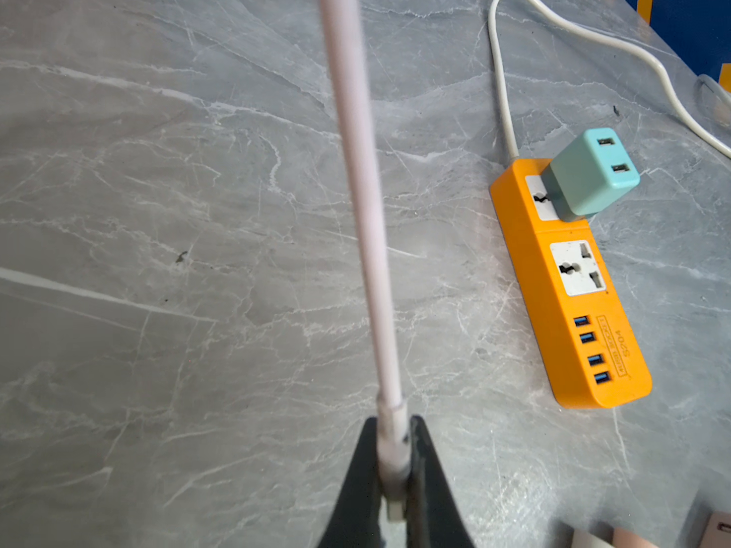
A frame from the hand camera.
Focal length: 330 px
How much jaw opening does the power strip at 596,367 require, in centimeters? approximately 5.7 cm
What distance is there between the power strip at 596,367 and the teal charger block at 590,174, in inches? approximately 4.2 in
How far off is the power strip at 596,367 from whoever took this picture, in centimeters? approximately 19.7 cm
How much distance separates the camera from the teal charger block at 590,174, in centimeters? approximately 20.2 cm
